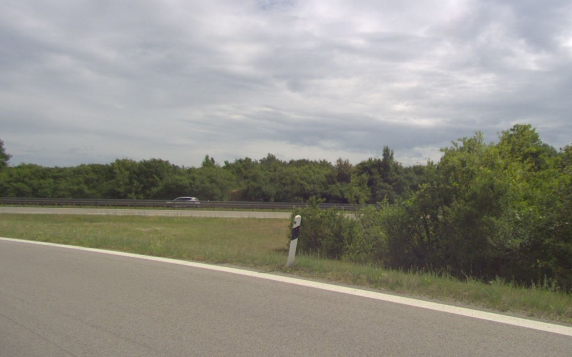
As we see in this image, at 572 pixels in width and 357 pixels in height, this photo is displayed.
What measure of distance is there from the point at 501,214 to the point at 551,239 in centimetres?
122

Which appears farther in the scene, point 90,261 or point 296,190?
point 296,190

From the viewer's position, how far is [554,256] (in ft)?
31.9

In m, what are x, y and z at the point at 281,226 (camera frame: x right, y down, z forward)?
(-0.25, 3.13, 29.56)

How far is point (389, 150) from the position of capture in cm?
6439

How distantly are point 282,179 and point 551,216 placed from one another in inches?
2243

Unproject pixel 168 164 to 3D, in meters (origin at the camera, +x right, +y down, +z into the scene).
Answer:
(-18.31, -2.04, 72.86)

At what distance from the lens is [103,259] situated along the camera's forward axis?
1116 centimetres

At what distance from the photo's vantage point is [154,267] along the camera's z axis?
9646 millimetres

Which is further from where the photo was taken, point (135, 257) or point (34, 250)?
point (34, 250)

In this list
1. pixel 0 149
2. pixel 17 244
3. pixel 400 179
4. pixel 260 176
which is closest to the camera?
pixel 17 244

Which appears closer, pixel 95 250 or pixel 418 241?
pixel 95 250

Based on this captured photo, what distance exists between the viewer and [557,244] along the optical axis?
8.98m

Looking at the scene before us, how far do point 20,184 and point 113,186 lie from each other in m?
14.2

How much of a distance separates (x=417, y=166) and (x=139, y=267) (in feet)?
199

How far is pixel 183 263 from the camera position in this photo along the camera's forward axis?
1006 centimetres

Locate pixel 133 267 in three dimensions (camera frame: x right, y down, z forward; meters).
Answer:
(-3.13, 1.82, 9.60)

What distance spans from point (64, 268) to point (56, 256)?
2.60 m

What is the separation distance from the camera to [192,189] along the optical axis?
64.8 m

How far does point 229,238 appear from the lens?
23936 millimetres

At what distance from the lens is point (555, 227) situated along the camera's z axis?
9964 millimetres

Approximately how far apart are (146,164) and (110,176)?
245 inches

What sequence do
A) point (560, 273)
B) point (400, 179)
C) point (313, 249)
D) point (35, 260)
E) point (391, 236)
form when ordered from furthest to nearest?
point (400, 179) → point (313, 249) → point (391, 236) → point (35, 260) → point (560, 273)
